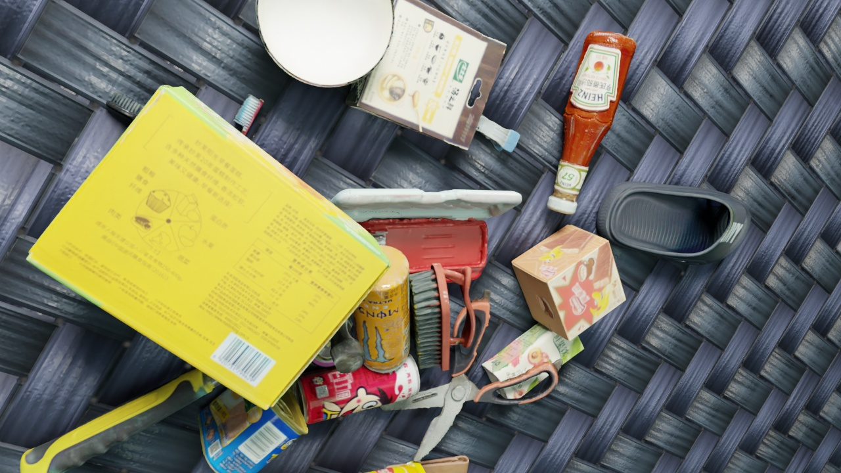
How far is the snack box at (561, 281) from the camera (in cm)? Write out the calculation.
Endpoints: (528, 307), (612, 253)
Physical size ~ 12.3 cm
Apparent size = sqrt((612 - 528)**2 + (307 - 253)**2) = 100 px
Focal length ~ 600 px
Distance from the camera = focal length * physical size / apparent size = 600 * 12.3 / 100 = 73.8 cm
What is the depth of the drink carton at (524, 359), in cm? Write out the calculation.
Endpoints: (501, 395), (578, 337)
Physical size ~ 12.3 cm
Apparent size = sqrt((578 - 501)**2 + (395 - 337)**2) = 96 px
Distance from the camera = focal length * physical size / apparent size = 600 * 12.3 / 96 = 76.9 cm
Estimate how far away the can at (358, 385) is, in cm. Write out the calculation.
Endpoints: (301, 401), (418, 372)
Physical size ~ 13.3 cm
Apparent size = sqrt((418 - 301)**2 + (401 - 372)**2) = 121 px
Distance from the camera = focal length * physical size / apparent size = 600 * 13.3 / 121 = 66.0 cm
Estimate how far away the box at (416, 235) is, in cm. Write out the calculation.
Endpoints: (330, 200), (519, 204)
Physical size ~ 19.8 cm
Apparent size = sqrt((519 - 330)**2 + (204 - 200)**2) = 189 px
Distance from the camera = focal length * physical size / apparent size = 600 * 19.8 / 189 = 62.9 cm
